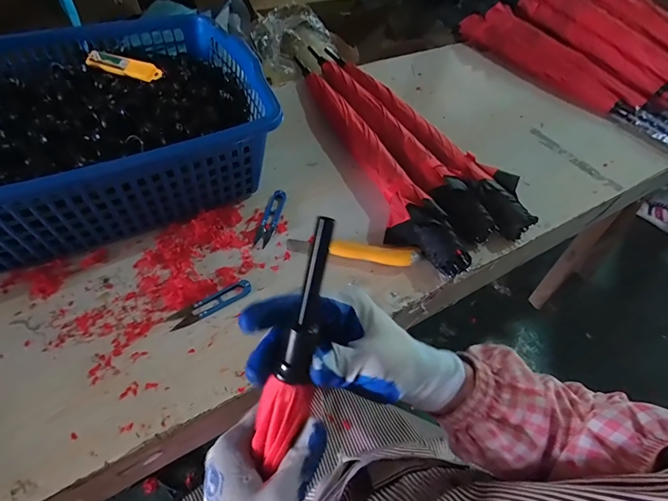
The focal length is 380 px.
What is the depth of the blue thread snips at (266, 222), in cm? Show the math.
Edge pixels: (283, 190), (262, 248)
Actual size across the view ≈ 10.0 cm
Size in the image = √((283 − 262)² + (248 − 190)²) = 62 px
Distance = focal length × actual size ÷ size in the image = 380 × 10.0 ÷ 62 = 61.3 cm
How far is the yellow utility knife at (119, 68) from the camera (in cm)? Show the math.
Edge pixels: (87, 57), (162, 76)
Actual size across the view ≈ 11.5 cm
Size in the image = √((162 − 87)² + (76 − 57)²) = 77 px
Distance = focal length × actual size ÷ size in the image = 380 × 11.5 ÷ 77 = 56.8 cm
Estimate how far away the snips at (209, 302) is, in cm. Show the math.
Edge pixels: (171, 329), (251, 289)
Actual size across the view ≈ 12.3 cm
Size in the image = √((251 − 171)² + (329 − 289)²) = 89 px
Distance = focal length × actual size ÷ size in the image = 380 × 12.3 ÷ 89 = 52.5 cm
